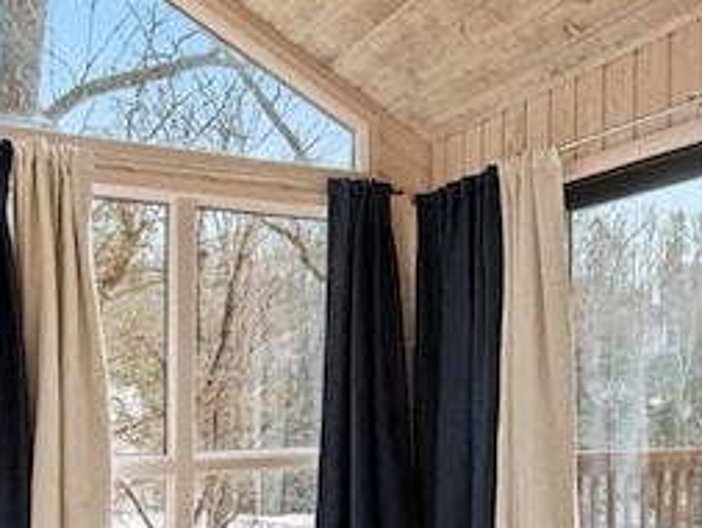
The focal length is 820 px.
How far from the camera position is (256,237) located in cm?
361

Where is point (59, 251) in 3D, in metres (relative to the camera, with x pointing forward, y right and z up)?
(3.06, -1.05, 0.03)

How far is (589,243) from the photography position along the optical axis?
3.08 metres

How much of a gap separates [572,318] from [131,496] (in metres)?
1.87

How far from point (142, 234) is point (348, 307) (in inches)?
34.9

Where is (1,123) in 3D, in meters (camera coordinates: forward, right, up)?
(3.20, -1.29, 0.50)

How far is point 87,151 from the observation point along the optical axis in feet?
10.4

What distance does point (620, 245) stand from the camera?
295 centimetres

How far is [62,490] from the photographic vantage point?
294cm

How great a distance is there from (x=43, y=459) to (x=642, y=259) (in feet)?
7.28

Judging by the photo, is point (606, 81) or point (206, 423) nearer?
point (606, 81)

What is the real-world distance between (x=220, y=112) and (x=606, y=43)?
1602 mm

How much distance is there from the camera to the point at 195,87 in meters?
3.59

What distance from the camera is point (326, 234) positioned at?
3.69 meters

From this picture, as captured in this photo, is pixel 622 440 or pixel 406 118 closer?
pixel 622 440

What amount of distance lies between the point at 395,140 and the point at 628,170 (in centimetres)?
127

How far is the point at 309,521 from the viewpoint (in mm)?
3528

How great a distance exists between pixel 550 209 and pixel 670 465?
985 mm

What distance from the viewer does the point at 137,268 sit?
134 inches

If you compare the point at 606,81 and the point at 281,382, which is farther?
the point at 281,382

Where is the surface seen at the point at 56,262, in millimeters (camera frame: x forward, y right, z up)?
(3048, -1058, -11)
